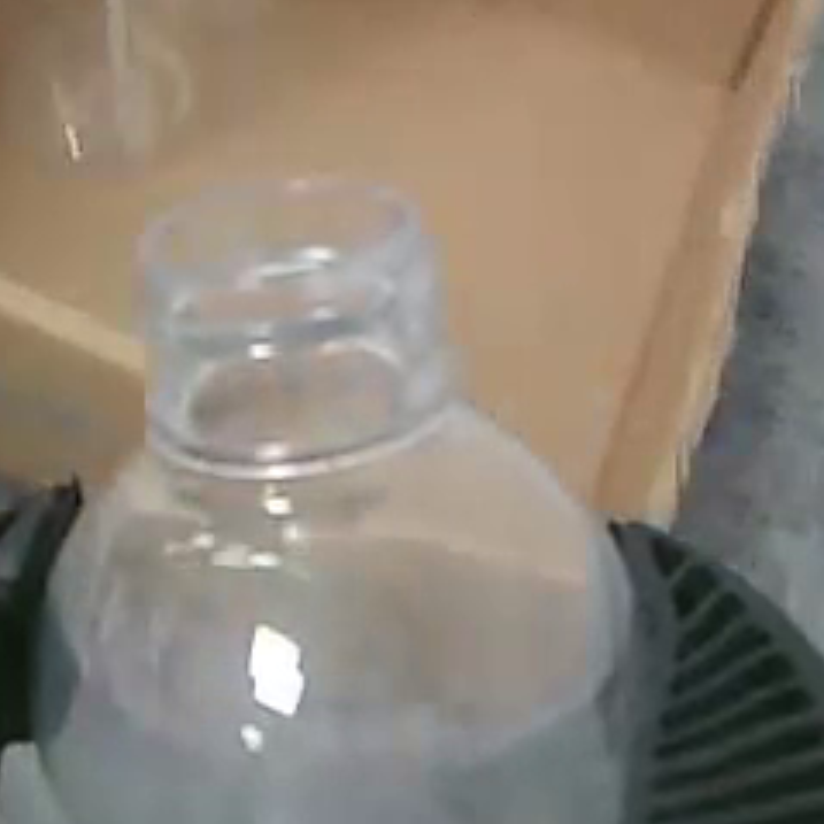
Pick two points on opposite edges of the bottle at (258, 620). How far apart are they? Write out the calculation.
Real size ≈ 4.3 cm
Endpoints: (43, 620), (629, 620)
Size in pixels = 629 - 43 = 586 px
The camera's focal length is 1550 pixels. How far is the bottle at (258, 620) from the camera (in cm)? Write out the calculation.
Depth = focal length · real size / size in pixels = 1550 · 4.3 / 586 = 11.4 cm
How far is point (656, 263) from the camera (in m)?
0.311
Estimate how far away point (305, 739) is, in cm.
10.3
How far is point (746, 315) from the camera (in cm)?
30.6
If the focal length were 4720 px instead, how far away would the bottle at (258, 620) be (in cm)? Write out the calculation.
Depth = focal length · real size / size in pixels = 4720 · 4.3 / 586 = 34.6 cm
